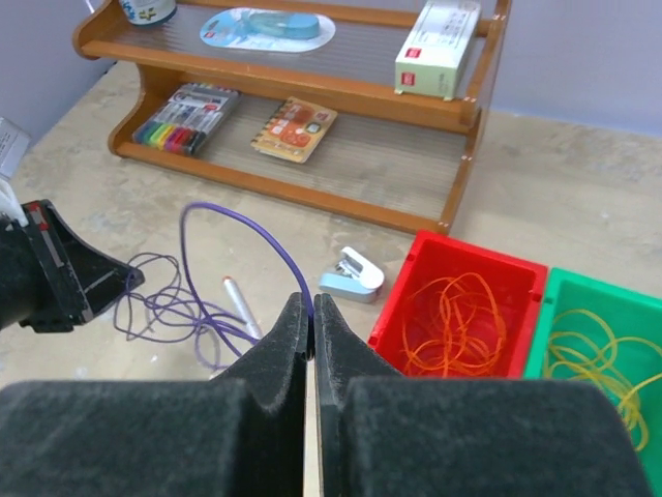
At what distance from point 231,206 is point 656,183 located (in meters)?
0.511

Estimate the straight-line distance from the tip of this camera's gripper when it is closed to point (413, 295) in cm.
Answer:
30.3

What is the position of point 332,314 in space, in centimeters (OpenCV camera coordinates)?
(0.0, 1.8, 12.0)

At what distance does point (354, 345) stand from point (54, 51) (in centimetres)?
88.4

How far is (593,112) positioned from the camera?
581mm

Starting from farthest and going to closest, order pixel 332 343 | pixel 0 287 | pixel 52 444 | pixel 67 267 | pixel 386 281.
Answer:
pixel 386 281 → pixel 67 267 → pixel 0 287 → pixel 332 343 → pixel 52 444

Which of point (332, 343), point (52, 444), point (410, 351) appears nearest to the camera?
point (52, 444)

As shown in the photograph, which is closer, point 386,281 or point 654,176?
point 386,281

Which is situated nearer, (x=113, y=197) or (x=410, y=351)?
(x=410, y=351)

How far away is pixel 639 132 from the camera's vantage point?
574 millimetres

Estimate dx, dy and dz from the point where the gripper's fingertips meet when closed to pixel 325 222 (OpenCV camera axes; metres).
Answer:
(-0.001, -0.050, 0.404)

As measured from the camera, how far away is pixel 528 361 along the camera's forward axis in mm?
354

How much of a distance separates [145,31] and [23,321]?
400 mm

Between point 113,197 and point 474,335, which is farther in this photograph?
point 113,197

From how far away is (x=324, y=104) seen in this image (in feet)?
2.083

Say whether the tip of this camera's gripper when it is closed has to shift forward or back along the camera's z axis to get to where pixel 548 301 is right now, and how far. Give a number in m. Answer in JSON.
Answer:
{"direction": "forward", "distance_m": 0.234}

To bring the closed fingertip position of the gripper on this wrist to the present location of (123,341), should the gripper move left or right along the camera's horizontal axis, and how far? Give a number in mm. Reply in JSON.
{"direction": "left", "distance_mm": 227}

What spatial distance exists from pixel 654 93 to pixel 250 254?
511 millimetres

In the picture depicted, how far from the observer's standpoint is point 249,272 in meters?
0.525

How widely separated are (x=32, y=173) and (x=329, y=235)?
0.485 metres

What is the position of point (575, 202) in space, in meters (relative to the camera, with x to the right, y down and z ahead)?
(0.283, -0.053, 0.527)

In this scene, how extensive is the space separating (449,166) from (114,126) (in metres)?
0.525

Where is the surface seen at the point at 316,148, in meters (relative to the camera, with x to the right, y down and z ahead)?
(-0.021, -0.136, 0.616)

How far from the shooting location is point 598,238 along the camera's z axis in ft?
1.630

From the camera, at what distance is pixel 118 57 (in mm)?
534

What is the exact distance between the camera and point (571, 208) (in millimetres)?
523

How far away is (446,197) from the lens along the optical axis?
53.6 centimetres
